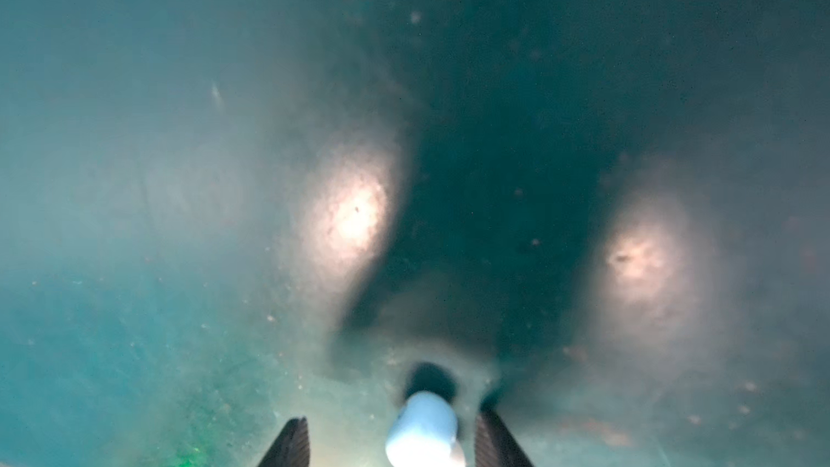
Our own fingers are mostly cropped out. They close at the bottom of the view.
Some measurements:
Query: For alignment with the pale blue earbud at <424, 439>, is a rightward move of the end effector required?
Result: Yes
